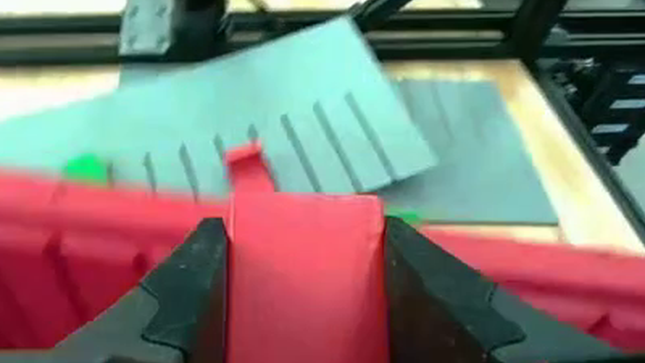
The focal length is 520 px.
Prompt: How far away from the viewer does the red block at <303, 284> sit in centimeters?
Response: 9.7 centimetres

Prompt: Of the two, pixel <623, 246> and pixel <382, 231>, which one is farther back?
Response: pixel <623, 246>

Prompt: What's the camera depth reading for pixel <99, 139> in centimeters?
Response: 44.7 centimetres

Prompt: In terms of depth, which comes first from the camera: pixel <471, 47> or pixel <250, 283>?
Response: pixel <250, 283>

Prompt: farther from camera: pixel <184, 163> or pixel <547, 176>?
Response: pixel <547, 176>

